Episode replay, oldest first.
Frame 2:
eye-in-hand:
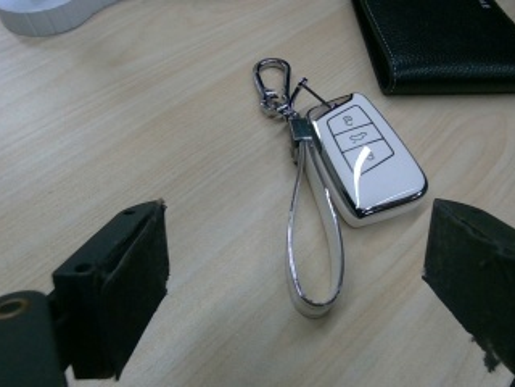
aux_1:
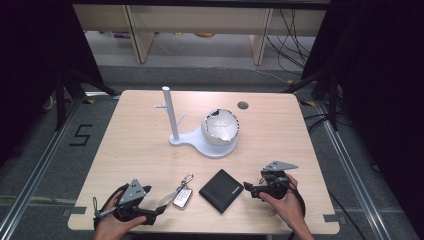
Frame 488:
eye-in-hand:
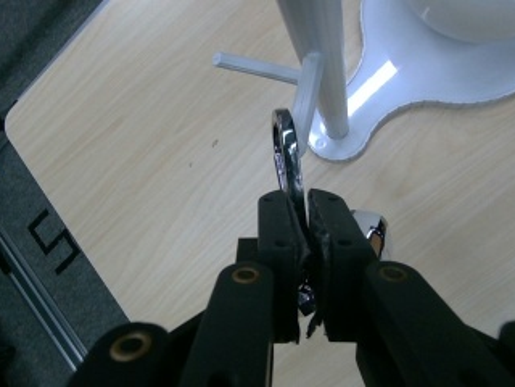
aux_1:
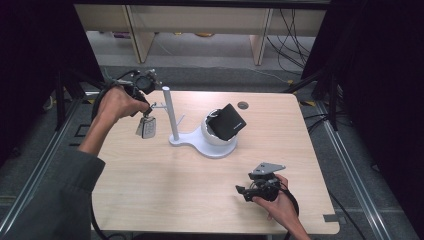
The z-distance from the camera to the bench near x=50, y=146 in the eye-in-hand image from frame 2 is 17.2cm.
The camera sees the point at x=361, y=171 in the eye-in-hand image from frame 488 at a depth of 30.8cm.
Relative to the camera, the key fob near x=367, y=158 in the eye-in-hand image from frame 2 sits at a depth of 15.2cm.
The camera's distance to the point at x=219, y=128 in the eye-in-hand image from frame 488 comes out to 34.0cm.
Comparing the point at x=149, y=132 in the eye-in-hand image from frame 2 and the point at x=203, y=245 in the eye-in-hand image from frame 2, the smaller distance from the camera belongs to the point at x=203, y=245 in the eye-in-hand image from frame 2.
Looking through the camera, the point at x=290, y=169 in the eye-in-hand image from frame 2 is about 16.4cm away.
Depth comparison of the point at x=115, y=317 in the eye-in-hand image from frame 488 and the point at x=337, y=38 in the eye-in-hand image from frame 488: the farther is the point at x=115, y=317 in the eye-in-hand image from frame 488.
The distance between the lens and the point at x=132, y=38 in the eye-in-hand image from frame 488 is 36.8cm.
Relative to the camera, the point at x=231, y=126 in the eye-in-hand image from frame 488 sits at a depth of 33.7cm.
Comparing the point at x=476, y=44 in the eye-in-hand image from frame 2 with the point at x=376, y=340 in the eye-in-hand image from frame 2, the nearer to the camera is the point at x=376, y=340 in the eye-in-hand image from frame 2.
